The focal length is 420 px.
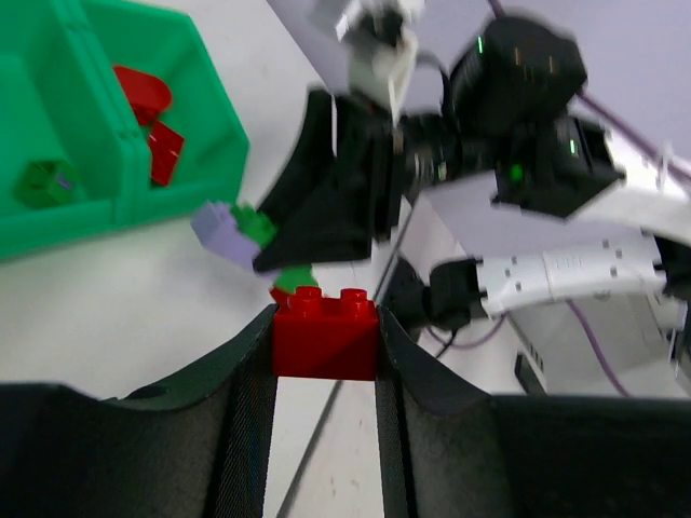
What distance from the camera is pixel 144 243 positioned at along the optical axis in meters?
0.385

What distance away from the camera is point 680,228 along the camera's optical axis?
0.382 meters

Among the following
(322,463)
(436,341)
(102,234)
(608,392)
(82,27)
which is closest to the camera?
(82,27)

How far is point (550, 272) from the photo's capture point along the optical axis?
49.3 cm

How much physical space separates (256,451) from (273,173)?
473 mm

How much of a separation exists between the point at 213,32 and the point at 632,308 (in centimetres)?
87.4

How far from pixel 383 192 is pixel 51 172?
9.89 inches

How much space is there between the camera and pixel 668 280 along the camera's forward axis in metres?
0.442

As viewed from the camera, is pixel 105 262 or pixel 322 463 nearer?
pixel 105 262

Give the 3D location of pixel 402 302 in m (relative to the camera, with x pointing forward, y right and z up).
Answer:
(0.603, 0.083, -0.058)

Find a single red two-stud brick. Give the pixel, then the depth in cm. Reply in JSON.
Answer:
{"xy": [324, 348], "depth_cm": 12.7}

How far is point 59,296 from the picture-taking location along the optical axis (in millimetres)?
322

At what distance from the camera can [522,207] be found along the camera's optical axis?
1.067ft

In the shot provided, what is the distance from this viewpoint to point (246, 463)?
0.093 meters

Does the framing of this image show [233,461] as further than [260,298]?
No

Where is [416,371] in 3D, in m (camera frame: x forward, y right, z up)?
(0.089, 0.015, -0.023)

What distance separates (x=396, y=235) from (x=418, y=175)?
17.41 inches

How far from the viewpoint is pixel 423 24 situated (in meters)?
0.628
